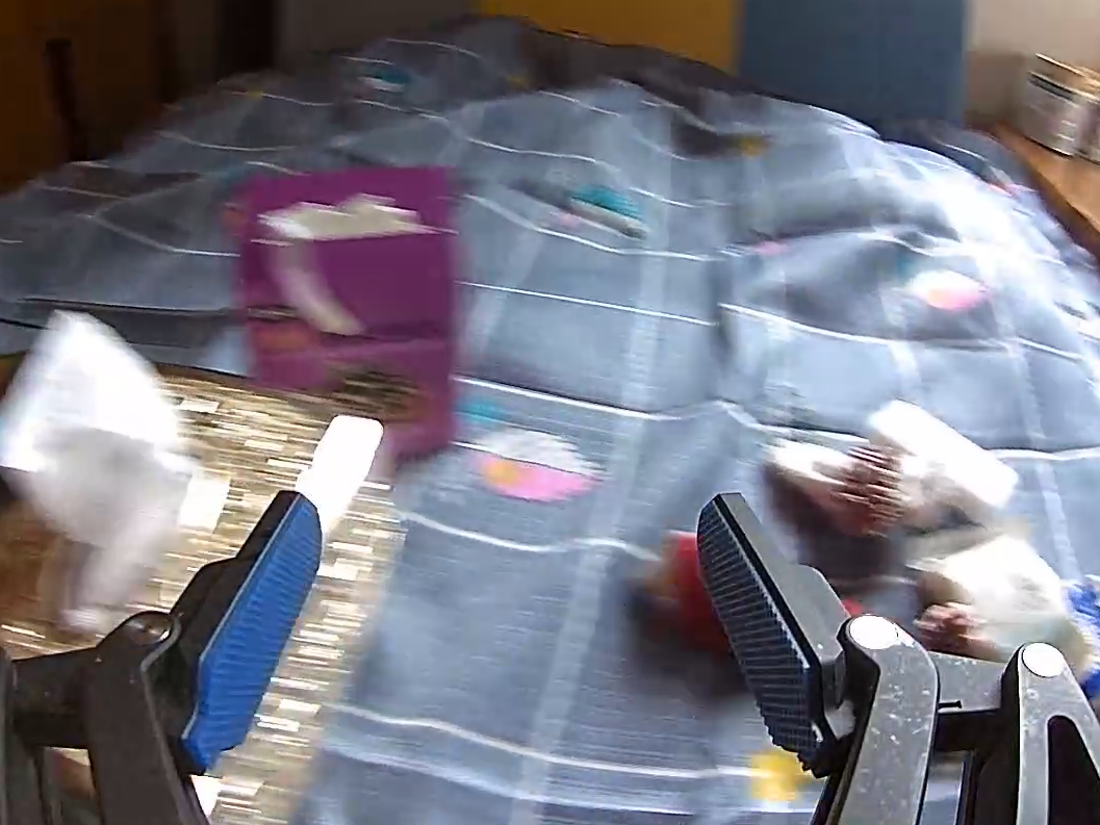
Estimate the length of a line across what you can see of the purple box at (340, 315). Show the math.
Physical span ≈ 9.3 cm
Opposite edges: (246, 322), (454, 308)
Span in pixels = √((454 − 246)² + (322 − 308)²) = 208 px
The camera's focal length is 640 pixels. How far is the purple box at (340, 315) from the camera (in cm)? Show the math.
Distance = focal length × physical span / span in pixels = 640 × 9.3 / 208 = 28.6 cm
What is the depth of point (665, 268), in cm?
51.4
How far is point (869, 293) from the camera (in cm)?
44.8
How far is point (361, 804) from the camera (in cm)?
19.2
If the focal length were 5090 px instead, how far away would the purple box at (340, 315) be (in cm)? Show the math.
Distance = focal length × physical span / span in pixels = 5090 × 9.3 / 208 = 227.6 cm
